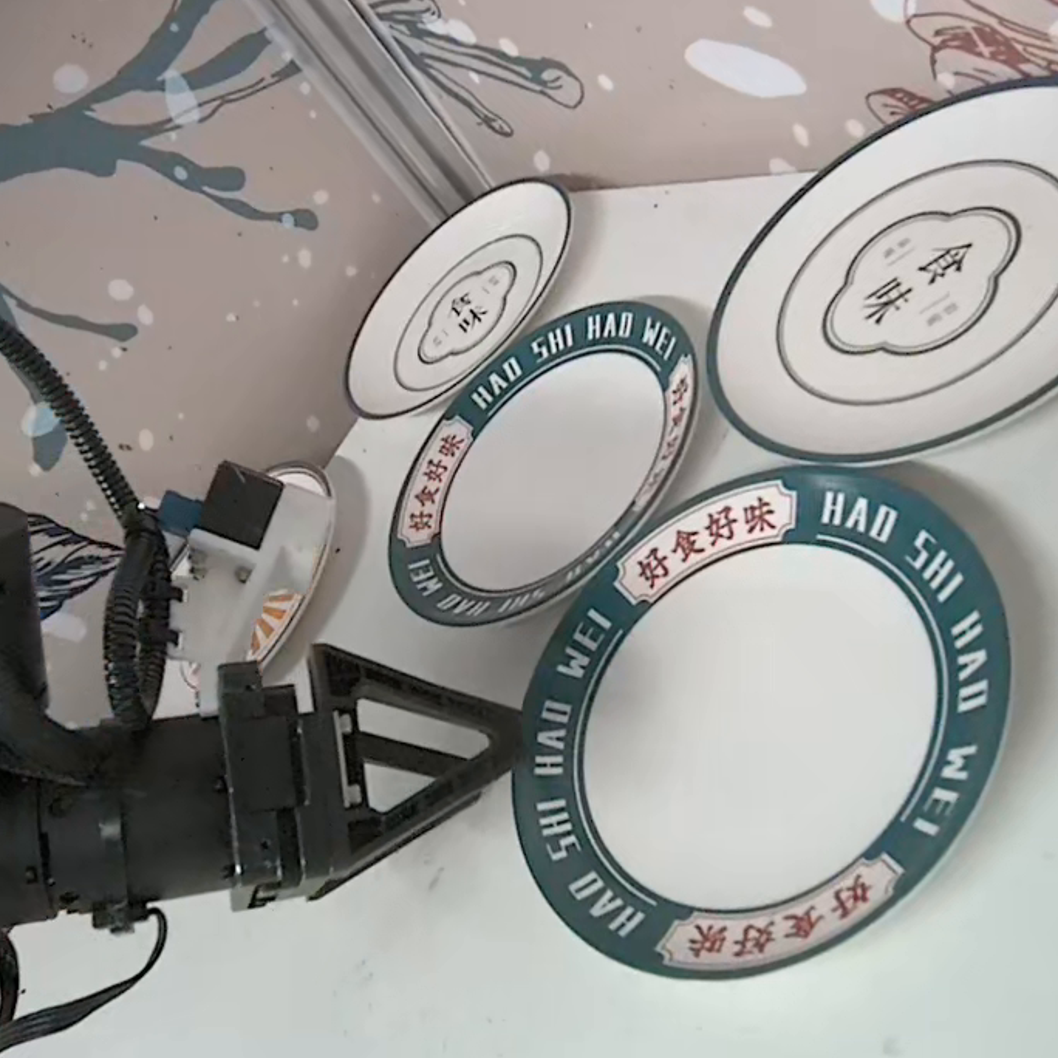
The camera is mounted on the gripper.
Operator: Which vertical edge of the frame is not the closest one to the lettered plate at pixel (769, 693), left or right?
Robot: left
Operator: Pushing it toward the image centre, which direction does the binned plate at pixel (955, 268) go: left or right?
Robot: left
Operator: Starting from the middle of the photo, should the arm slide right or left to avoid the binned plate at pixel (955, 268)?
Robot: left
